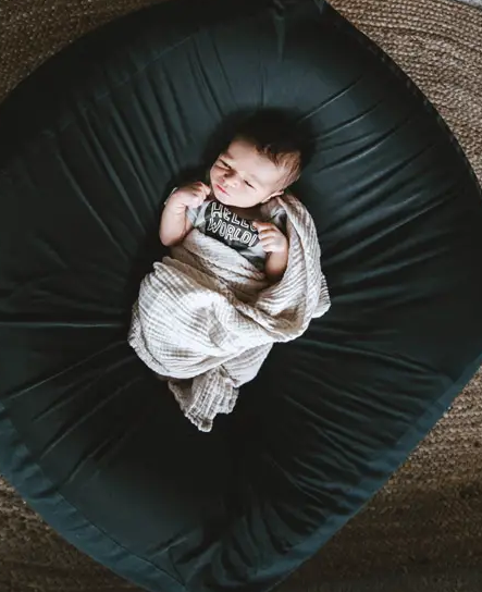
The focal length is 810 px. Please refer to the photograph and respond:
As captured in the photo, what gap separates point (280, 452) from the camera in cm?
128

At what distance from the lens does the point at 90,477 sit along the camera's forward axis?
44.5 inches

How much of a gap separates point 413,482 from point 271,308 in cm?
53

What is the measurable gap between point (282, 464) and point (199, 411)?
0.16 m

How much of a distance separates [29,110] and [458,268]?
689 millimetres

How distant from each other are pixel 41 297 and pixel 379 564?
797mm

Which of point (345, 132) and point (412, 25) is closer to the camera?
point (345, 132)

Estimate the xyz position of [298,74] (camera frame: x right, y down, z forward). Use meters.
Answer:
(0.09, -0.33, 1.20)

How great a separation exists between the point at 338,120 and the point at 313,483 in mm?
561

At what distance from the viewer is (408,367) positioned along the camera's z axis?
4.23ft

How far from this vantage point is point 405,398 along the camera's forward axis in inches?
50.4

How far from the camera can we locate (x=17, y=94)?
3.64 feet

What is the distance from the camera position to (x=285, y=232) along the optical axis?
4.15ft

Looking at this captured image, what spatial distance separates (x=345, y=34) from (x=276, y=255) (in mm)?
341

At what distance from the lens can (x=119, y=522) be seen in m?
1.15

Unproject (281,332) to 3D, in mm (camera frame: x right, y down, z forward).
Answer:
(60, 55, 1212)

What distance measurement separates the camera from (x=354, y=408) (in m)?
1.29

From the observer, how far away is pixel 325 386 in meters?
1.31

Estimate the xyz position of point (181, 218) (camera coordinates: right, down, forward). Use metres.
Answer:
(-0.09, -0.12, 1.23)

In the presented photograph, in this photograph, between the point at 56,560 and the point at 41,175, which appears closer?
the point at 41,175

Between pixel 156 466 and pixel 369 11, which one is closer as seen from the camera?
pixel 156 466
